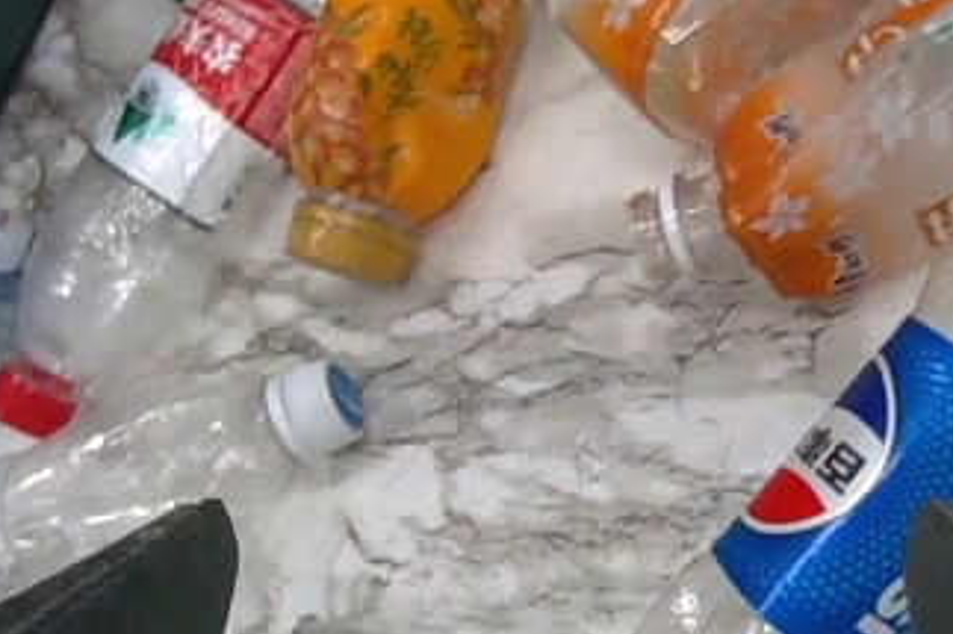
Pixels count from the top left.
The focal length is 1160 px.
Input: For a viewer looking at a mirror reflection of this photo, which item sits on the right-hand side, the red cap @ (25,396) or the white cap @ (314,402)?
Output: the red cap
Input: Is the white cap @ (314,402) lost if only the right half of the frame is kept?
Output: yes
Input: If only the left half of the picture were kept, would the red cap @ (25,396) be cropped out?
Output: no
